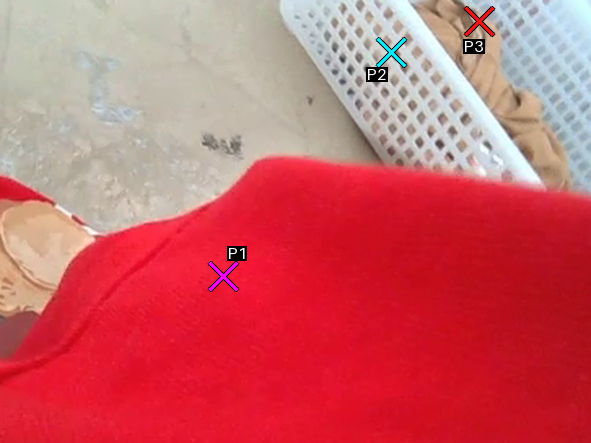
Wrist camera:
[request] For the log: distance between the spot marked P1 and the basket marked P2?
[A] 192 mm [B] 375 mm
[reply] B
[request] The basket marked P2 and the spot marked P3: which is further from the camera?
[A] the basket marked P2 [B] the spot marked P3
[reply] B
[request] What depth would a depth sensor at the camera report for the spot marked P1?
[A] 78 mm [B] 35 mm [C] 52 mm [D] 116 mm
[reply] A
